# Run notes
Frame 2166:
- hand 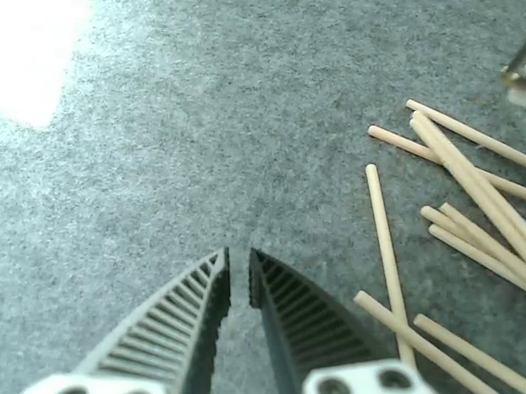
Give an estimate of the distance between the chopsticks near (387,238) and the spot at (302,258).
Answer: Roughly 4.1 cm.
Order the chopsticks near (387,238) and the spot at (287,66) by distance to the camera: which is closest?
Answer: Pretty sure it's the chopsticks near (387,238).
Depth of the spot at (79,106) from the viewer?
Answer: 22.3 cm.
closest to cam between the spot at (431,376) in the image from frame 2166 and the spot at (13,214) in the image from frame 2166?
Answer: The spot at (431,376) in the image from frame 2166 is nearer the lens.
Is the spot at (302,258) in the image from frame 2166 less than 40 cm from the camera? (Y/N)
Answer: Y
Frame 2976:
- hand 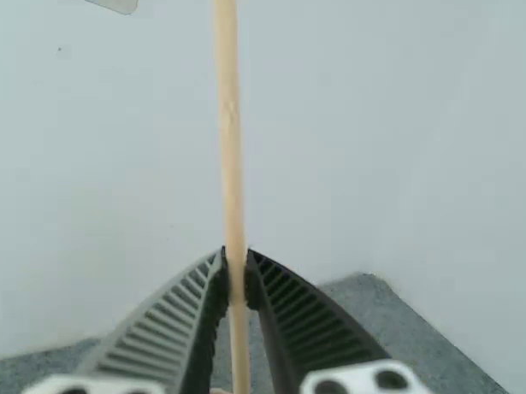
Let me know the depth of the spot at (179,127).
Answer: The depth is 36.1 cm.
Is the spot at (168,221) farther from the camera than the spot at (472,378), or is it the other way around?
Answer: Looks like the spot at (472,378).
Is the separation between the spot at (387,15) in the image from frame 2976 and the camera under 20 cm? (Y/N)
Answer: N
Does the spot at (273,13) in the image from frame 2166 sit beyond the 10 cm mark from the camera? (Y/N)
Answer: Y
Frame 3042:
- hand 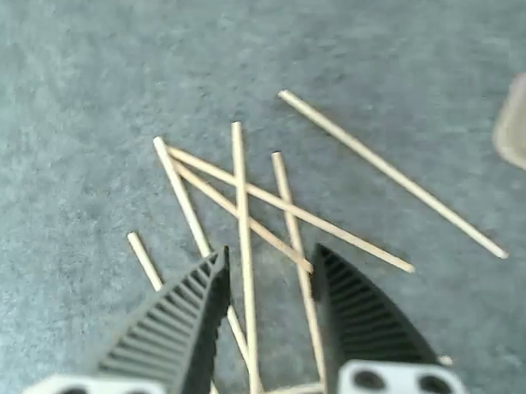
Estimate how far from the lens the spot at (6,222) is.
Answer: I'd say 25.9 cm.
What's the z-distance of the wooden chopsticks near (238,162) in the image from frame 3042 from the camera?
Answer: 27.3 cm.
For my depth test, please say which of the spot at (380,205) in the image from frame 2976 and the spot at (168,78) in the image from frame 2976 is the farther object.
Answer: The spot at (380,205) in the image from frame 2976, I'd say.
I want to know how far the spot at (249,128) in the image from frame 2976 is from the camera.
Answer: About 40.8 cm from the camera.
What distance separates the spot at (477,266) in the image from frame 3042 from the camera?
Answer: Estimated at 28.3 cm.
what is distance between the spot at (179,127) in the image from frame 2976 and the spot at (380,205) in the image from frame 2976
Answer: 40.2 cm or so.
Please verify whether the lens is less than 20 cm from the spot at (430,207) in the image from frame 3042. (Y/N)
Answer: N
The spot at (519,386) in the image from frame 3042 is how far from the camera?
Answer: Approximately 27.9 cm.
